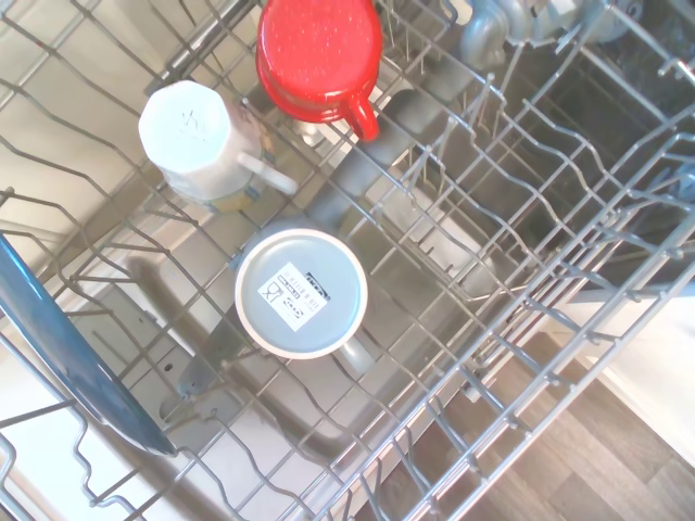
<question>At which pixel can you see the dull slate grey-blue mug, and how far away, in m? Return JSON.</question>
<answer>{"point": [303, 295], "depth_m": 0.38}</answer>
<question>Locate a red cup and estimate the distance from the camera (m). Return JSON.</question>
<answer>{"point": [320, 52], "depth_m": 0.45}</answer>
<question>How far away from the viewer does the surface at (351, 18) sit? Give it in m. A rough figure will do. Return JSON.</question>
<answer>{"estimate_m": 0.45}</answer>
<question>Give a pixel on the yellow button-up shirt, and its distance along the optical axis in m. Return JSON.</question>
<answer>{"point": null, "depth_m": null}</answer>
<question>How long would a straight line from the surface at (362, 91) to the surface at (324, 54) be? Give it in m. A rough figure will do. Return JSON.</question>
<answer>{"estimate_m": 0.04}</answer>
